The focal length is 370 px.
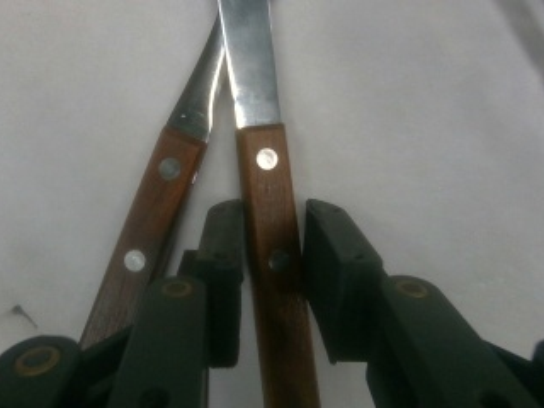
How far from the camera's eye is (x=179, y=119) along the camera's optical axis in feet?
0.339

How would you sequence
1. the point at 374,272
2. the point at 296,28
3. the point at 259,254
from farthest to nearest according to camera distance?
1. the point at 296,28
2. the point at 259,254
3. the point at 374,272

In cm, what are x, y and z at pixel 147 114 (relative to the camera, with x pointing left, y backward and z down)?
(3.8, -10.8, -2.7)

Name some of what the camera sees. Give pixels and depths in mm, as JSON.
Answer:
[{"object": "knife", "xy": [272, 255], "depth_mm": 91}]

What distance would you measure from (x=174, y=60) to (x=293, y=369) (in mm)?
92

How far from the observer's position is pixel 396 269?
0.117m

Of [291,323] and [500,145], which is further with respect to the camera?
[500,145]

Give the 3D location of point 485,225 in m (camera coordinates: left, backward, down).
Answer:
(-0.065, -0.119, 0.007)

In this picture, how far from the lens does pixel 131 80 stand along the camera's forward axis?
10.7cm

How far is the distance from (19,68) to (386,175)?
0.115m

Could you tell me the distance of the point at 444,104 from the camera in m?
0.116

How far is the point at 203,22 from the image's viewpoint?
0.108 m

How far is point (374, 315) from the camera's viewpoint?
6.6 centimetres

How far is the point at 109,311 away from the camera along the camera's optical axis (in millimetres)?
91

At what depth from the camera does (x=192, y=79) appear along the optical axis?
10.5 centimetres

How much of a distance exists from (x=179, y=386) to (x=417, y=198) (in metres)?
0.095

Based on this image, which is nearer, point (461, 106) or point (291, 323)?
point (291, 323)

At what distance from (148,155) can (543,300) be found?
130mm
